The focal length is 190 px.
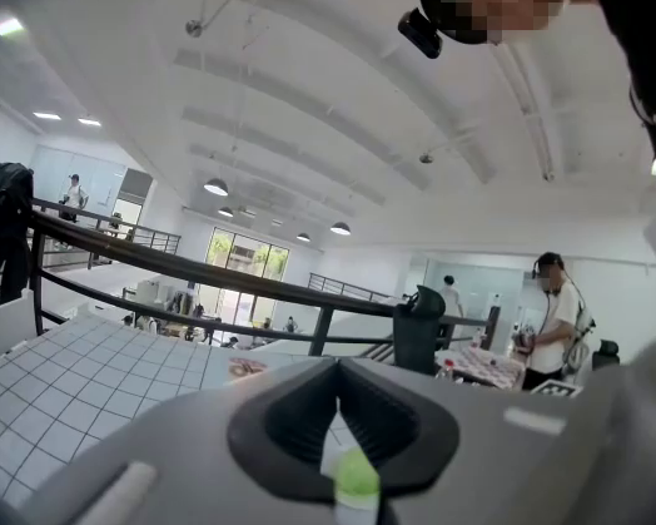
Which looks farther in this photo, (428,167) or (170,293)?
(170,293)

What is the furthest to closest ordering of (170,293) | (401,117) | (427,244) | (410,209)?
(170,293) > (410,209) > (427,244) > (401,117)

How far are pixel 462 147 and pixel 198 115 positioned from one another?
5.048 meters

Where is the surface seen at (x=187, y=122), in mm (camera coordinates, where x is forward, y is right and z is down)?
(3001, -3075, -3076)

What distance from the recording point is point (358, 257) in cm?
577.7

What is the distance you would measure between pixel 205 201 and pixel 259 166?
242.3 cm

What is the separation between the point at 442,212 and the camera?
12.139ft

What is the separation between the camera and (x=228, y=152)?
4.068 m

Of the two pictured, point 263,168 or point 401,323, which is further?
point 263,168

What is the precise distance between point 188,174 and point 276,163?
301.0 cm

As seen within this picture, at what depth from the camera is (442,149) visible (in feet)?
8.640

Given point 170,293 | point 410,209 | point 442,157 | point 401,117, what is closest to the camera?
point 401,117

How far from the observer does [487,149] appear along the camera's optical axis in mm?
2202

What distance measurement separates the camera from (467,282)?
4.476 meters

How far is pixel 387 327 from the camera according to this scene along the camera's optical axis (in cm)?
266.5

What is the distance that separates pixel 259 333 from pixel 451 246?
12.547 ft

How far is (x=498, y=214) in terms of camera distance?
8.899 feet

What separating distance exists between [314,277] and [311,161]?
3.739 metres

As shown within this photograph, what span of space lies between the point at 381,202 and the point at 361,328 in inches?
145.64

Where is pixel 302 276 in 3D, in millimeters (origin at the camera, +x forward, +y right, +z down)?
(6398, -879, 472)

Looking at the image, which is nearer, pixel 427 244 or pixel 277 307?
pixel 427 244

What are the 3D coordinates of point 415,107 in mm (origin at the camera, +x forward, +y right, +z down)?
(1918, 1122, -2029)

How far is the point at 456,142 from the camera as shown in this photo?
2.236 metres
